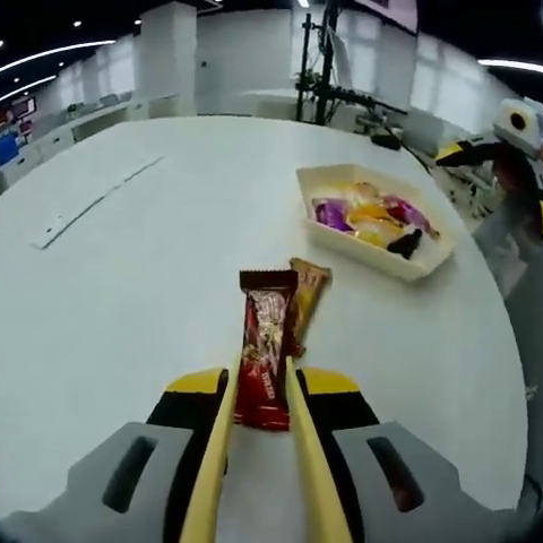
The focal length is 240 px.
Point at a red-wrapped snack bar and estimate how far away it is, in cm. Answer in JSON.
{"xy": [261, 407], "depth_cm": 11.1}
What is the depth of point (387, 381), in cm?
13.3
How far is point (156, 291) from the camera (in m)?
0.182
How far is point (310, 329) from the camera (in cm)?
16.4
